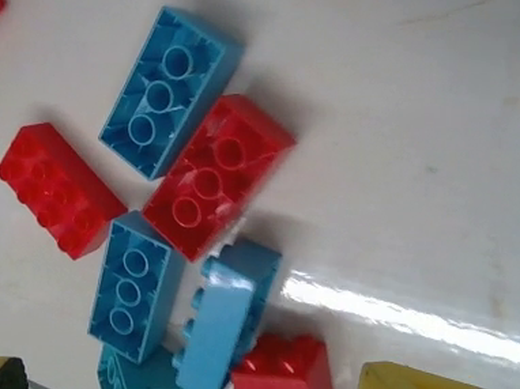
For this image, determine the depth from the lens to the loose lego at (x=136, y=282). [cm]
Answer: 24.2
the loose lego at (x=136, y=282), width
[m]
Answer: 0.036
